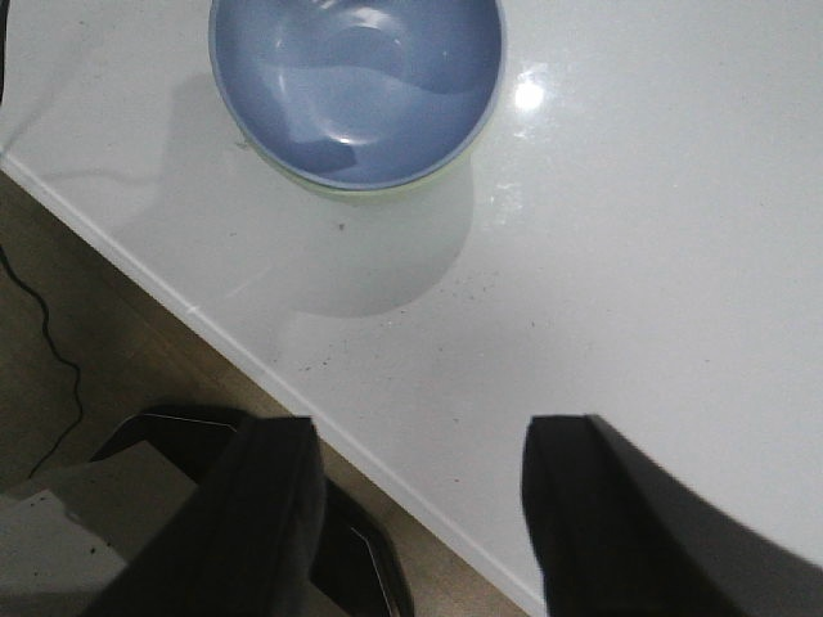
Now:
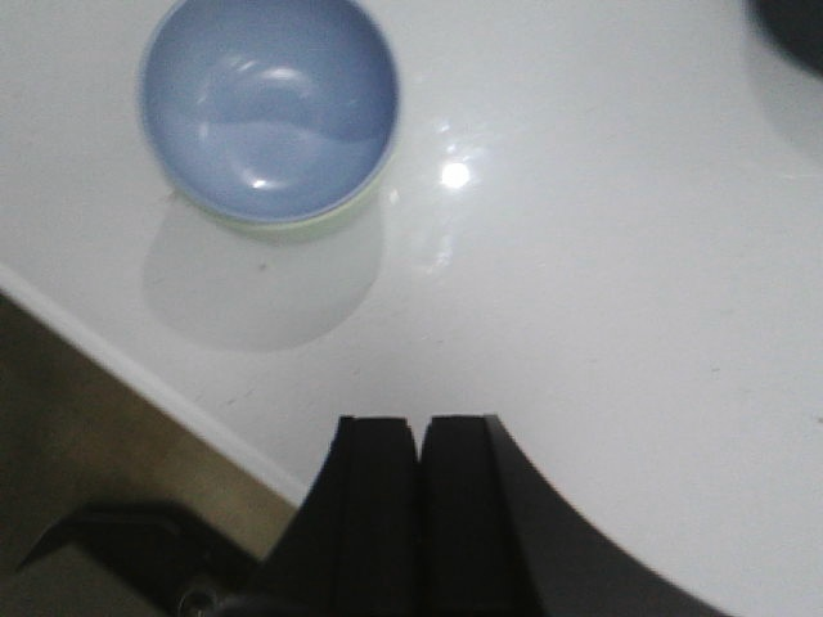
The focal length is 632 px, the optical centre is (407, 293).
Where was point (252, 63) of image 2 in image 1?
[336, 1]
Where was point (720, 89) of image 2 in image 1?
out of view
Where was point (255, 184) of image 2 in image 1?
[334, 138]
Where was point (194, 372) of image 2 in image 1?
[273, 336]
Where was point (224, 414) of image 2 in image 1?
[302, 382]
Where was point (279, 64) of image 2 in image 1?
[366, 3]
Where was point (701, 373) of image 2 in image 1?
out of view
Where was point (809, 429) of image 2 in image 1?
out of view
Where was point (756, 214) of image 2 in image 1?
out of view
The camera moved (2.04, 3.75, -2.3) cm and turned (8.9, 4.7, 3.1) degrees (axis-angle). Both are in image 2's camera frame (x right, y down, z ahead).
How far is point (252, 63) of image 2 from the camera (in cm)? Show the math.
Match in image 1: (336, 1)
Lens distortion: small
Without the rotation = (336, 1) rotated by (-8.9, -4.7, -3.1) degrees = (276, 115)
Disparity in y = 115 - 63 = 52 px
Pixels from centre = 115 - 293 = -178 px
Depth = (focal length × move down - pixels from centre × move ahead) / disparity = (632 × 3.75 - (-178) × (-2.3)) / 52 = (2370 - 409.4) / 52 = 1960.6 / 52 = 37.7 cm
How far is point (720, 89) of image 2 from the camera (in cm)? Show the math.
Match in image 1: out of view, so can't triangulate
Depth ≈ 45.1 cm
